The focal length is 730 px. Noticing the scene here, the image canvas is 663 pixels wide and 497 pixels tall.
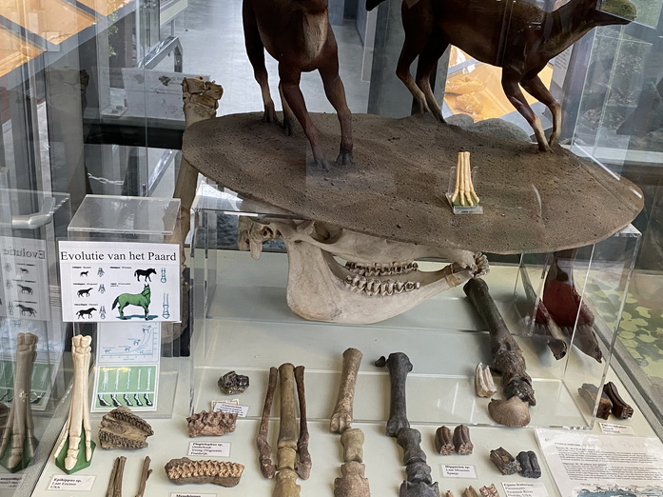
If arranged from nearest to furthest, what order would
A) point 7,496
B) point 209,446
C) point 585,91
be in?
point 7,496
point 209,446
point 585,91

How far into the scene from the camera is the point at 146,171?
195 cm

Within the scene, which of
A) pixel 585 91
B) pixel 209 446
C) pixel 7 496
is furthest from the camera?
pixel 585 91

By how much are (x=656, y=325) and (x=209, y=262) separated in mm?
1236

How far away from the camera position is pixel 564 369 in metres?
1.82

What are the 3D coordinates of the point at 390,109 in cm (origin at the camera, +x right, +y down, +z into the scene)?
(15, -35, 181)

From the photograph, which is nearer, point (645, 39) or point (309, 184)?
point (309, 184)

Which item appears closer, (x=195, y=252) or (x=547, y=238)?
(x=547, y=238)

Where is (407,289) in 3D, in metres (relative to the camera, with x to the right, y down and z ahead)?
(0.18, 0.10, 1.75)

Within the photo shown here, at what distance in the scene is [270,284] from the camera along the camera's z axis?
6.91ft

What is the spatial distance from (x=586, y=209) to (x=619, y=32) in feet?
1.82

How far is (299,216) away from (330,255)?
27 centimetres

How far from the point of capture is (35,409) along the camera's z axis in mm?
1456

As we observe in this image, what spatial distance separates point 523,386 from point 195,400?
0.76 meters

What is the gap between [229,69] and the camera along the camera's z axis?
177cm

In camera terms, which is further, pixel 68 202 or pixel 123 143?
pixel 123 143

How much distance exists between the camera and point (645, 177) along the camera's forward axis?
186 centimetres

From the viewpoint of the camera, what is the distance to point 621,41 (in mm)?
1765

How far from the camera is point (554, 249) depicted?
1348 millimetres

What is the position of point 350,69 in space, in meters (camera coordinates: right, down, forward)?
(0.05, -0.42, 1.71)

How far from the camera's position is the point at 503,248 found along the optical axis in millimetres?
1342

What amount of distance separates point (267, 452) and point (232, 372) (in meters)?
0.29

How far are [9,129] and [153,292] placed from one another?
405 mm
